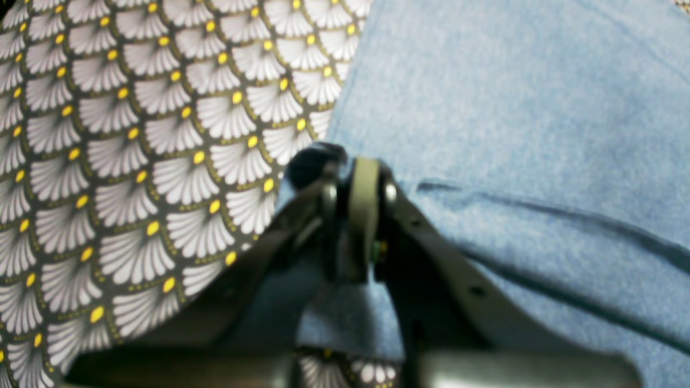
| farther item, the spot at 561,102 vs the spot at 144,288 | the spot at 561,102 |
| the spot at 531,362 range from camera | 4.0 cm |
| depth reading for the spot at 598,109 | 18.5 cm |
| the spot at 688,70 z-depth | 20.6 cm |
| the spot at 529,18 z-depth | 20.9 cm |
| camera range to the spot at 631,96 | 19.2 cm |
